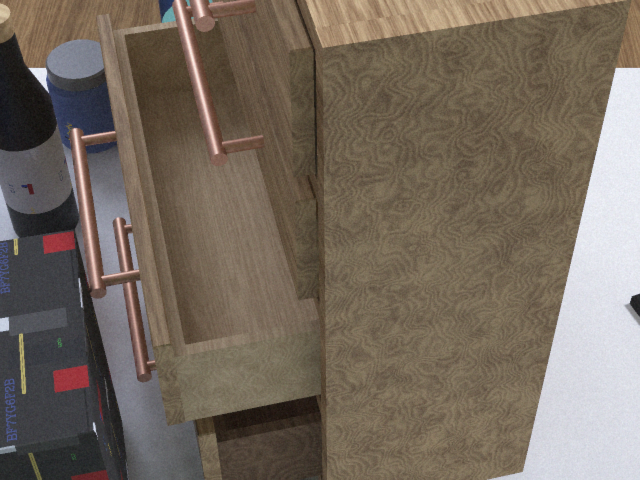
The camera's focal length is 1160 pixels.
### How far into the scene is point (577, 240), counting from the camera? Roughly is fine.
104 cm

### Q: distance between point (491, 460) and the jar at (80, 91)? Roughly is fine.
50 cm

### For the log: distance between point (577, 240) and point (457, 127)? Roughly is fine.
48 cm

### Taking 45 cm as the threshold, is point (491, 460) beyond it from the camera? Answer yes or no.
Yes

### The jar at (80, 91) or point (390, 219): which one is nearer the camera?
Point (390, 219)

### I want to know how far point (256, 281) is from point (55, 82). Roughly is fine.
33 cm

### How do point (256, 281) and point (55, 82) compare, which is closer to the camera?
Point (256, 281)

